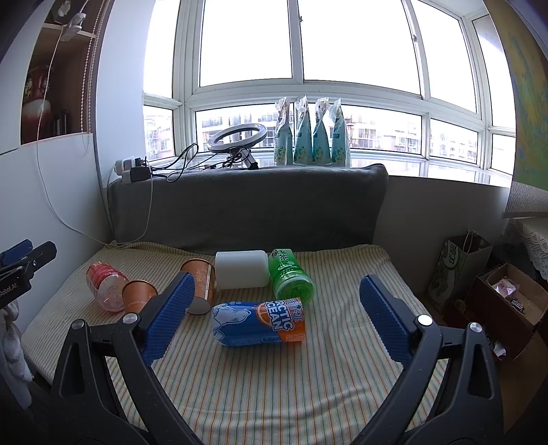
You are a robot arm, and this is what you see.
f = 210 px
> is the white cylinder thinner than 4 centimetres across
Yes or no?
No
> From this vantage point, how far off is the green bottle? Round it. Don't use digits.
Thirty-two centimetres
> Seen from the camera, which is farther off, the striped cushion or the grey backrest?
The grey backrest
> Depth estimate for the white cylinder, please. Round it. Don't use digits.
Thirty-six centimetres
